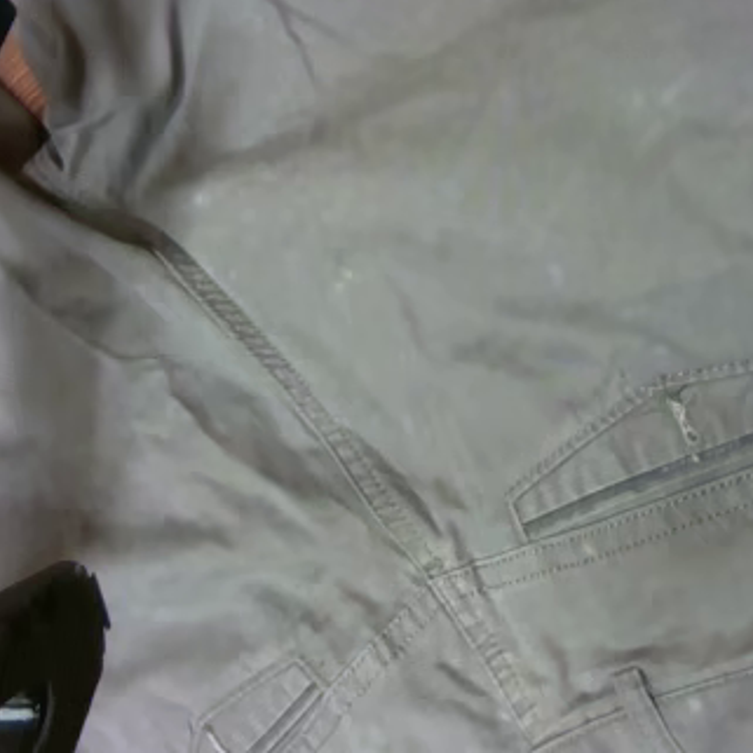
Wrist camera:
| sideways move to the cloth at pixel x=528, y=331 | right 2.4 centimetres |
| the cloth at pixel x=528, y=331 forward offset from fingertips along the approach axis | 17.2 centimetres |
